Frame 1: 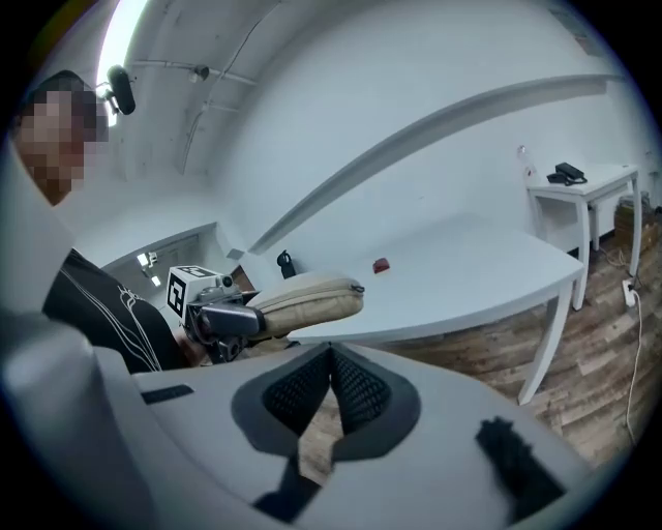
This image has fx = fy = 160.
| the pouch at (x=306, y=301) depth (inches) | 6.2 |
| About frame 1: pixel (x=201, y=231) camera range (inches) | 70.9 |
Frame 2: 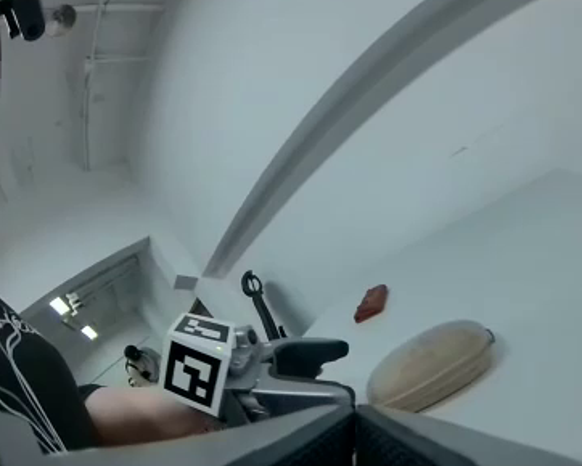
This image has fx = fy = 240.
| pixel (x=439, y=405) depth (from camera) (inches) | 7.3 |
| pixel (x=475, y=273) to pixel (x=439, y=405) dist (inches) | 12.1 |
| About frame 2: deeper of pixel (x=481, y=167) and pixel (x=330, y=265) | pixel (x=330, y=265) |
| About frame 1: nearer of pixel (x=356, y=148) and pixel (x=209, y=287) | pixel (x=209, y=287) |
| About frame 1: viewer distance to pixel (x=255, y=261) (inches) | 80.7 |
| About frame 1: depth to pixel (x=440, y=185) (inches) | 37.7 |
